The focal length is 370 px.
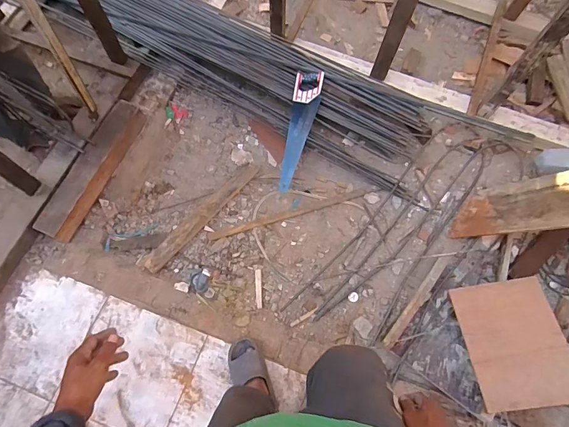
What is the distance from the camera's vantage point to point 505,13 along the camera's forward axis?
1819 millimetres

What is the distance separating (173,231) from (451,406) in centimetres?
122.3

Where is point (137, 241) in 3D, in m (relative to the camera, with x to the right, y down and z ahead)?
(-0.610, 0.115, 1.546)

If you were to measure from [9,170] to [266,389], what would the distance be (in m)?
1.17

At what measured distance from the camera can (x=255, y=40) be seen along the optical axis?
1734 mm

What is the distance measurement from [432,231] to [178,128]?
48.06 inches

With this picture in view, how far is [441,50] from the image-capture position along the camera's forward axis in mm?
1954

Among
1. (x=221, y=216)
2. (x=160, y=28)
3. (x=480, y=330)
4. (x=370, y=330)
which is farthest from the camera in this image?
(x=160, y=28)

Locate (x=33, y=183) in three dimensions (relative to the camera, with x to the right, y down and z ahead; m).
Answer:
(-0.964, -0.113, 1.435)

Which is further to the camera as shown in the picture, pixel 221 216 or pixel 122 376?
pixel 221 216

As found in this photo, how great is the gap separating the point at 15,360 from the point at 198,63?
140.8 centimetres

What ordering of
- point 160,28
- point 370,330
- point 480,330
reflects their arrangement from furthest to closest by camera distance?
point 160,28 > point 370,330 > point 480,330

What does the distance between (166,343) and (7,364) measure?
22.07 inches

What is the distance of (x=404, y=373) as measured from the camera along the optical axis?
1330 millimetres

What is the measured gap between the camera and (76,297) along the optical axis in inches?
55.24

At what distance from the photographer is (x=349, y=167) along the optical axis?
65.60 inches

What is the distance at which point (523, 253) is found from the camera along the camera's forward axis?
60.50 inches

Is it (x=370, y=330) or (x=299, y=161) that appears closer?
(x=370, y=330)

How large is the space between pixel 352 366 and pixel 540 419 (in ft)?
3.13

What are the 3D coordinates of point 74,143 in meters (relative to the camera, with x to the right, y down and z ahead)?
(-0.869, -0.289, 1.544)

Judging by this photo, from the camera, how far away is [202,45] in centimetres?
174.1

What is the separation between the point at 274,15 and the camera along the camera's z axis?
5.227ft
